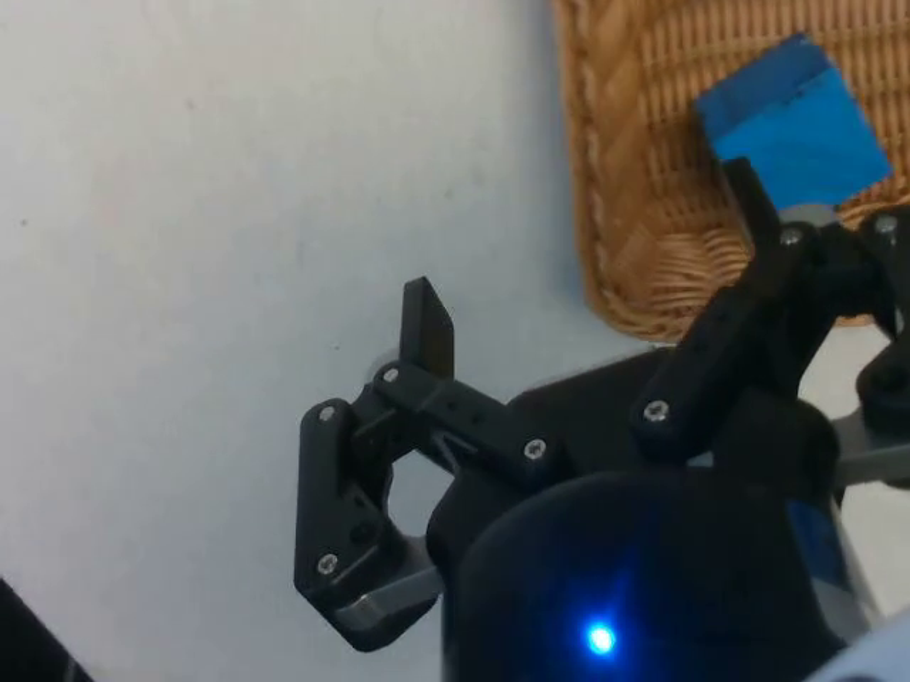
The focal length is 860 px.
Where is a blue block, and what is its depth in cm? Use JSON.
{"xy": [785, 112], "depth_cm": 31.4}
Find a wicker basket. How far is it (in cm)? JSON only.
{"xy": [659, 237], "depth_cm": 39.5}
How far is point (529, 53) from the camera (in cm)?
37.3
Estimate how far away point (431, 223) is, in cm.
42.0
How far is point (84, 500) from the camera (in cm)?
53.5
